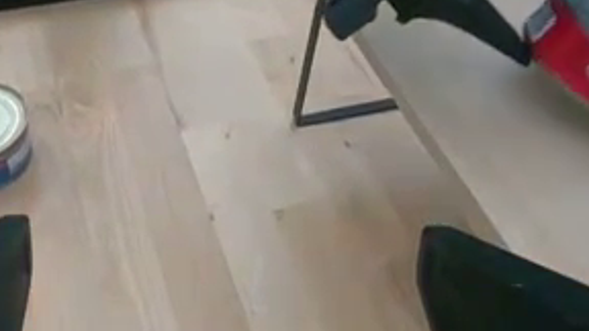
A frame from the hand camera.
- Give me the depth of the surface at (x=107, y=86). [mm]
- 580 mm
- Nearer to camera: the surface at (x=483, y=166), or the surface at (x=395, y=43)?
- the surface at (x=483, y=166)
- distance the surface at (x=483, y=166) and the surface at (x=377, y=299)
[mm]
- 149 mm
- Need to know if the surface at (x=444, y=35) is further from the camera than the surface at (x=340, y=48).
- no
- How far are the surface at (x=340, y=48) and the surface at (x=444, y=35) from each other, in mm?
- 219 mm
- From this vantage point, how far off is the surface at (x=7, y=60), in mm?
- 587 mm
